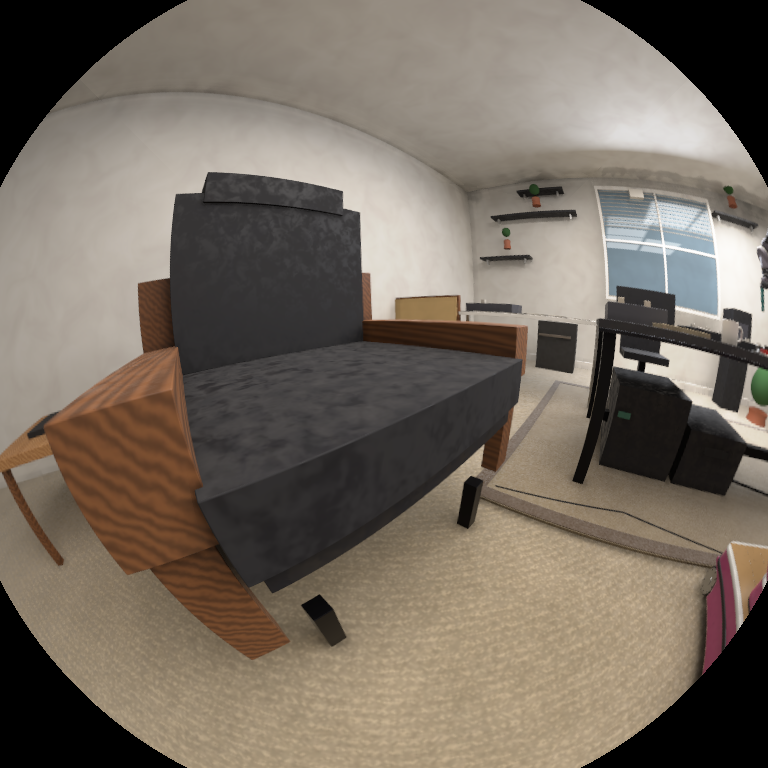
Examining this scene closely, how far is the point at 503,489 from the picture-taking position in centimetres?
95.9

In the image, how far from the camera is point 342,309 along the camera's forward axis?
3.340ft

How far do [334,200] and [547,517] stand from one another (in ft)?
4.876

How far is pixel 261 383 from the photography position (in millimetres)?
502

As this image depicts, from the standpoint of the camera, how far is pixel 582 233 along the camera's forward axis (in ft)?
8.408

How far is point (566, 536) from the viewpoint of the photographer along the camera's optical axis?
25.86 inches

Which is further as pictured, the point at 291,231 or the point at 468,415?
the point at 291,231

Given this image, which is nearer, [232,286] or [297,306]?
[232,286]

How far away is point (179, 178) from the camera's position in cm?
106.4

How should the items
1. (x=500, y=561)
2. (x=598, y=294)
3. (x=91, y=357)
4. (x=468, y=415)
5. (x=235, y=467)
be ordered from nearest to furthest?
1. (x=235, y=467)
2. (x=468, y=415)
3. (x=500, y=561)
4. (x=91, y=357)
5. (x=598, y=294)

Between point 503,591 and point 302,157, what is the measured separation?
10.351 feet

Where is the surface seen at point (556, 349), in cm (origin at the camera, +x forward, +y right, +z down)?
(289.7, 228.0, -45.6)

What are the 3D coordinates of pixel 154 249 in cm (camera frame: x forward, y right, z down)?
(113.7, -160.6, -94.1)

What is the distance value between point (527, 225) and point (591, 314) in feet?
5.572

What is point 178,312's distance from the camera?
23.16 inches

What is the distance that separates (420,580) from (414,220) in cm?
351.0

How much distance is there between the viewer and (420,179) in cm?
279.6

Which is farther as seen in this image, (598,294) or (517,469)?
(598,294)

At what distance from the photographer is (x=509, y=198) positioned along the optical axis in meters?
3.174

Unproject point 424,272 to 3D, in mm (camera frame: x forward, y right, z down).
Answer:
(3166, 530, -1460)

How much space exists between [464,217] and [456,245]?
0.700 m

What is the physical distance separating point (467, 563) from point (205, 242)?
129.5cm

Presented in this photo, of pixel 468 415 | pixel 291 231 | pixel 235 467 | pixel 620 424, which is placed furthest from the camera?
pixel 620 424
